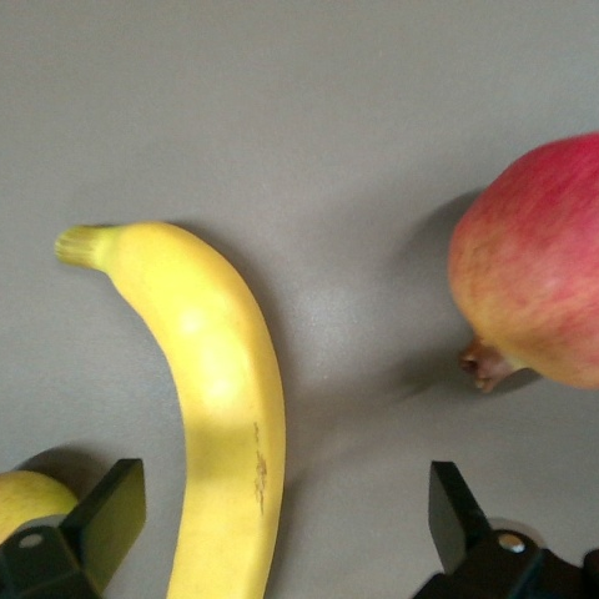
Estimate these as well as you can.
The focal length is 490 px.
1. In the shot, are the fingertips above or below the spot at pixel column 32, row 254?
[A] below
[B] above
[A]
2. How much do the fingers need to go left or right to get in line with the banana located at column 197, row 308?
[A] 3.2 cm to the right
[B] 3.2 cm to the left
[B]
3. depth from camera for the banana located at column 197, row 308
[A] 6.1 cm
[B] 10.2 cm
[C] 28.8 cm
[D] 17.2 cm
[D]
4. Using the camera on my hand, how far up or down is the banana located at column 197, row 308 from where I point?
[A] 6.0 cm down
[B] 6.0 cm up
[B]
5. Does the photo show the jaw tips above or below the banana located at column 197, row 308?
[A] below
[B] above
[A]
